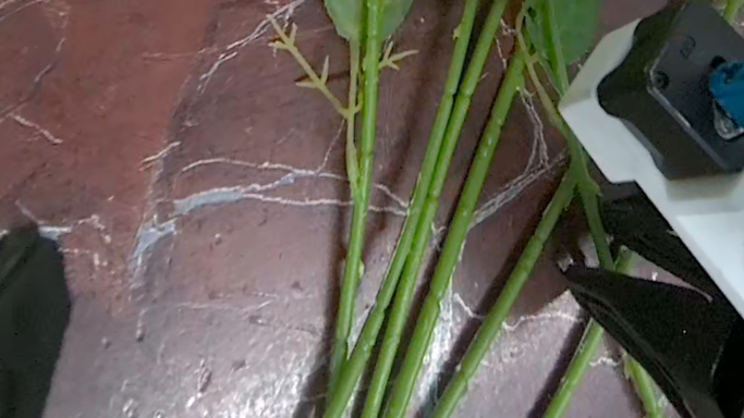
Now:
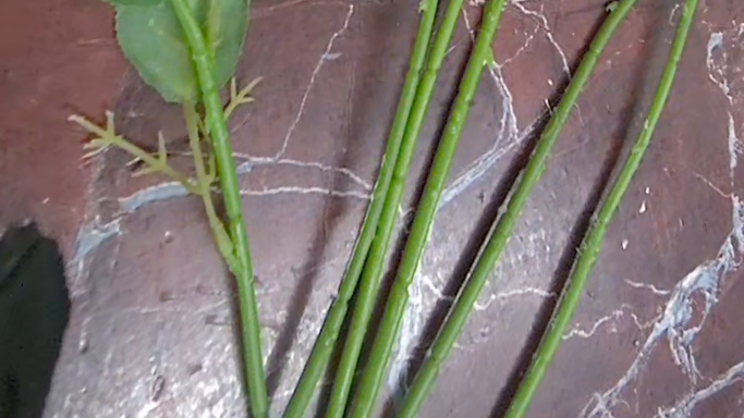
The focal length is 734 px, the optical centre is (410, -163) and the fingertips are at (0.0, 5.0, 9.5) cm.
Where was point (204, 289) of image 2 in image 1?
[249, 290]
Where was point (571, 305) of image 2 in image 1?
[599, 332]
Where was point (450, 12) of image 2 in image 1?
[483, 41]
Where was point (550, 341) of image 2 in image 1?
[578, 366]
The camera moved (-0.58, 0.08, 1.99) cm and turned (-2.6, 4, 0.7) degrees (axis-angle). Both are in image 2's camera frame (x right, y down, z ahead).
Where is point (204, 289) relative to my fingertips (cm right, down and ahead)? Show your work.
In image 1: (249, 290)
Lens distortion: small
With the camera's turn undone = (249, 290) rotated by (2.6, -4, -0.7) degrees = (205, 255)
Parallax in y = 255 - 289 = -34 px
Pixels from centre = 255 - (-163) = 418 px
Depth = (focal length * move down - pixels from centre * move ahead) / parallax = (734 * 0.08 - 418 * 1.99) / (-34) = (58.72 - 831.82) / (-34) = -773.1 / (-34) = 22.7 cm
Right of the camera ~ -6.4 cm
Down from the camera ~ 13.1 cm
From the fingertips = (right, down, depth) - fingertips = (-6.4, 13.1, 22.7) - (0.0, 5.0, 9.5) = (-6.4, 8.1, 13.2) cm
If I closed now, would that point be between the fingertips? no
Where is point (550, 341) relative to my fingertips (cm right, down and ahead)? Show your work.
In image 1: (578, 366)
Lens distortion: small
With the camera's turn undone = (578, 366) rotated by (2.6, -4, -0.7) degrees = (527, 309)
Parallax in y = 309 - 341 = -32 px
Pixels from centre = 309 - (-163) = 472 px
Depth = (focal length * move down - pixels from centre * move ahead) / parallax = (734 * 0.08 - 472 * 1.99) / (-32) = (58.72 - 939.28) / (-32) = -880.56 / (-32) = 27.5 cm
Right of the camera ~ 5.3 cm
Down from the camera ~ 17.7 cm
From the fingertips = (right, down, depth) - fingertips = (5.3, 17.7, 27.5) - (0.0, 5.0, 9.5) = (5.3, 12.7, 18.0) cm
If I closed now, would that point be between the fingertips? no
